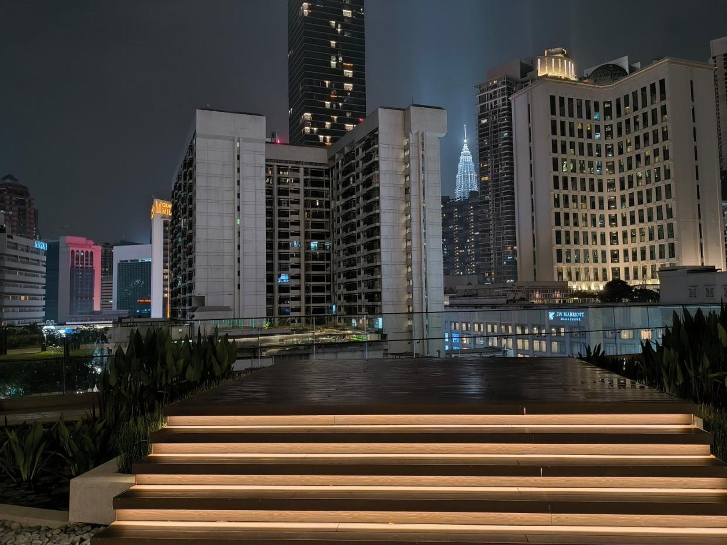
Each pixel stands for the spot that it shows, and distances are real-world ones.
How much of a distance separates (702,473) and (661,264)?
71.9 metres

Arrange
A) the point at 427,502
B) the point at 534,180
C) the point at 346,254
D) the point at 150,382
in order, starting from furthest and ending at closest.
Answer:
the point at 534,180 > the point at 346,254 > the point at 150,382 > the point at 427,502

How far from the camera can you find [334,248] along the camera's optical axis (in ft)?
204

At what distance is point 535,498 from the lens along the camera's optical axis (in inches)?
159

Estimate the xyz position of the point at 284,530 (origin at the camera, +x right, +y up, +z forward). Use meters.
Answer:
(-0.59, -1.95, 4.09)

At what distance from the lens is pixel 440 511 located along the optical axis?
4022 millimetres

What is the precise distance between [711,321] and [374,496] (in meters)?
6.03

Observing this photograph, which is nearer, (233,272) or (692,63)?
(233,272)

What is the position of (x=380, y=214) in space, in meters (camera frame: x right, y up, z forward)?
(1.55, 5.35, 48.45)

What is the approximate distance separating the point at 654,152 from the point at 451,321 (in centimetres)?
4868

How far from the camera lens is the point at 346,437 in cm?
486

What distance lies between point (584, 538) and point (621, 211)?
78.5 m

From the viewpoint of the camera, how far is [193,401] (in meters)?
5.89

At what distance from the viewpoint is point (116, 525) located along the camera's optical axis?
429 cm

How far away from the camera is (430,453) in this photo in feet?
15.3

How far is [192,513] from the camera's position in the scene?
4.28 meters

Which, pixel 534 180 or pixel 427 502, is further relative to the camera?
pixel 534 180

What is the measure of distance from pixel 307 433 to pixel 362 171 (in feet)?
161

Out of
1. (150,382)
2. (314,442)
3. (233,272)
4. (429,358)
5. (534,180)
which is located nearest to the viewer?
(314,442)

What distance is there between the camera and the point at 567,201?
240ft

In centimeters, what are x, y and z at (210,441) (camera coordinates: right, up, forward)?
(-140, -155, 498)

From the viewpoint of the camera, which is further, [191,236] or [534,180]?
[534,180]

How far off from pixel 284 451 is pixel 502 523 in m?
1.95
